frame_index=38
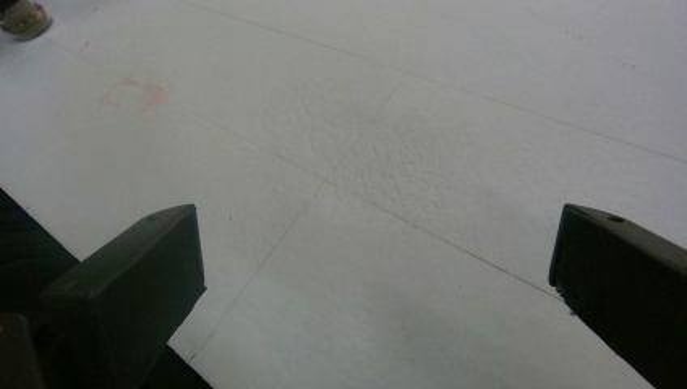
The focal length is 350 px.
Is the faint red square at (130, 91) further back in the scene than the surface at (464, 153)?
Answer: Yep
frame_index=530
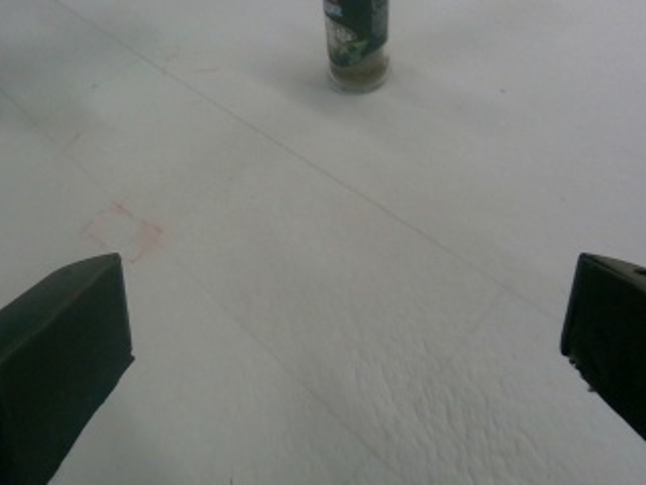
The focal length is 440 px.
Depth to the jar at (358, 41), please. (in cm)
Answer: 25.1
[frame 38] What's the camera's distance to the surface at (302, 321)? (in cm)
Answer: 16.3
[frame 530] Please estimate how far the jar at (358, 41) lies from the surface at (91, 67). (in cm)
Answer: 21.4
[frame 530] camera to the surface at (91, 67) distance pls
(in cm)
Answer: 32.9
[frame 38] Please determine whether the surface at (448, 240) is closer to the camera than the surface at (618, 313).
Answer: Nope
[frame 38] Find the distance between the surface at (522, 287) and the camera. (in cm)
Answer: 15.7
